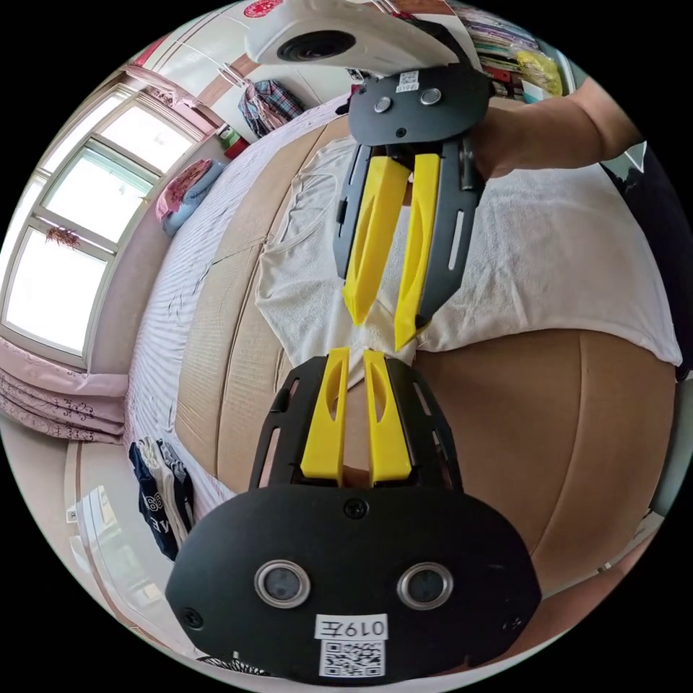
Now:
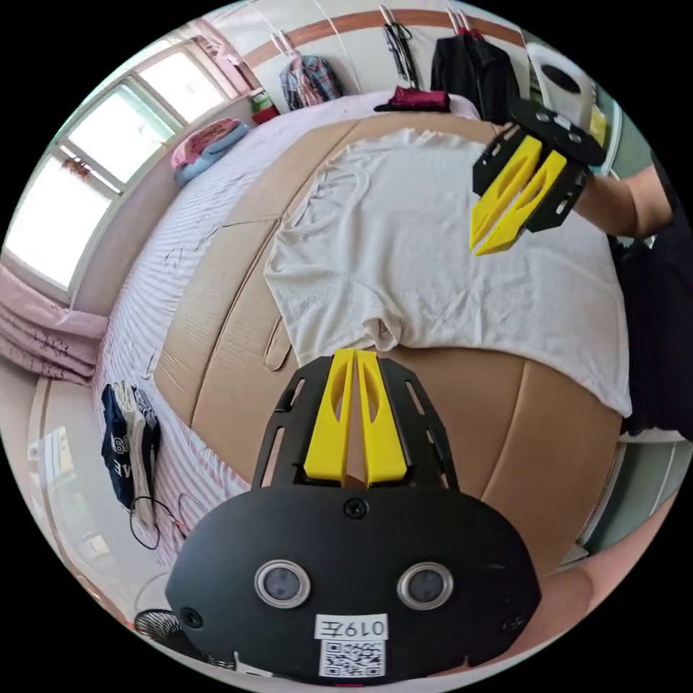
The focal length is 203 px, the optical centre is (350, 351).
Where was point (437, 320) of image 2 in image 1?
[467, 309]
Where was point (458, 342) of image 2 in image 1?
[499, 330]
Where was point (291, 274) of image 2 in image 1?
[283, 296]
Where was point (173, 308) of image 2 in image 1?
[181, 356]
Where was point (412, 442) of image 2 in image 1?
on the gripper
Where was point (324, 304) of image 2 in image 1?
[323, 322]
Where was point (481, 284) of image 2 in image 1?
[506, 253]
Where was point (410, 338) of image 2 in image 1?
[437, 339]
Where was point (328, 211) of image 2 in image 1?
[311, 218]
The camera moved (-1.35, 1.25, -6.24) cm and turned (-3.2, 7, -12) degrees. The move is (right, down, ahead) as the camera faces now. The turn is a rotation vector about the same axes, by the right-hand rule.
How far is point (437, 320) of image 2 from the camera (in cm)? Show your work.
In image 1: (467, 309)
Lens distortion: too large to triangulate
Estimated depth ≈ 28.5 cm
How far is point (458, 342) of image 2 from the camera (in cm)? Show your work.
In image 1: (499, 330)
Lens distortion: too large to triangulate
Estimated depth ≈ 26.8 cm
